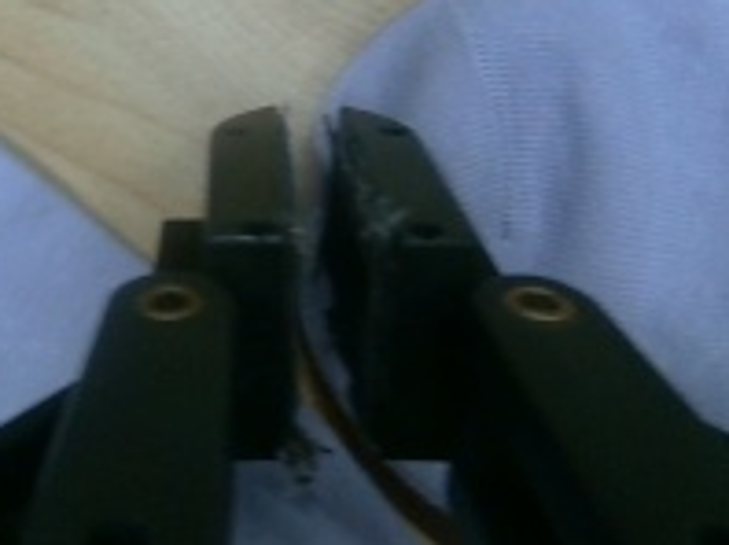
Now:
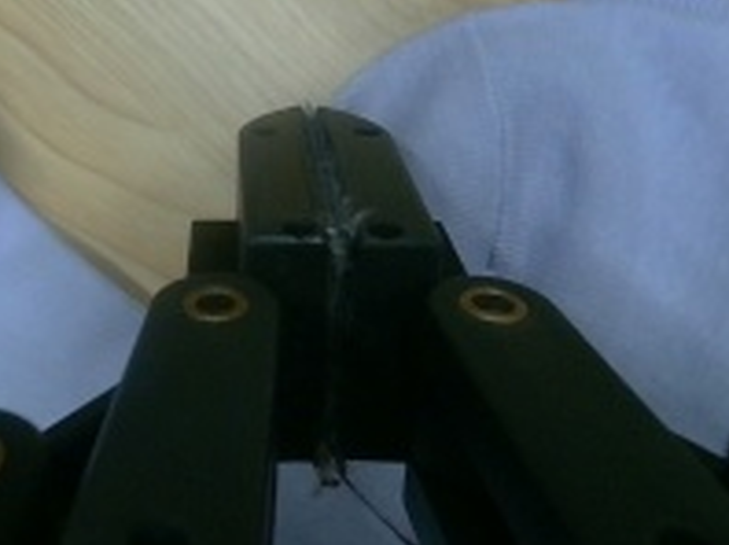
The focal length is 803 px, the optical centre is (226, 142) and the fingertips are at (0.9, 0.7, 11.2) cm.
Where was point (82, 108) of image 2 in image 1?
out of view
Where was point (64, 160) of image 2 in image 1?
out of view
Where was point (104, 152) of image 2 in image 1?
[23, 42]
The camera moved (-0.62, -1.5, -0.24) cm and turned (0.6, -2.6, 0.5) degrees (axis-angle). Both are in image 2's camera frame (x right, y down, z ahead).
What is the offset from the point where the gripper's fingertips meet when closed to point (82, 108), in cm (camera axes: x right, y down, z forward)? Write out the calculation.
In image 1: out of view, so can't triangulate
Depth ~ 12.7 cm
Right of the camera = (x - centre x) * depth / focal length = (82 - 226) * 12.7 / 803 = -2.3 cm
Down from the camera = (y - centre y) * depth / focal length = (108 - 142) * 12.7 / 803 = -0.5 cm
Offset = (right, down, depth) - fingertips = (-2.3, -0.5, 12.7) - (0.9, 0.7, 11.2) = (-3.2, -1.2, 1.5) cm
If I closed now, would that point be between the fingertips? no
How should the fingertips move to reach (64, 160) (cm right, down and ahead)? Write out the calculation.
In image 1: out of view, so can't triangulate
Depth ~ 12.4 cm
Right of the camera = (x - centre x) * depth / focal length = (64 - 226) * 12.4 / 803 = -2.5 cm
Down from the camera = (y - centre y) * depth / focal length = (160 - 142) * 12.4 / 803 = 0.3 cm
Offset = (right, down, depth) - fingertips = (-2.5, 0.3, 12.4) - (0.9, 0.7, 11.2) = (-3.4, -0.4, 1.2) cm
If I closed now, would that point be between the fingertips? maybe
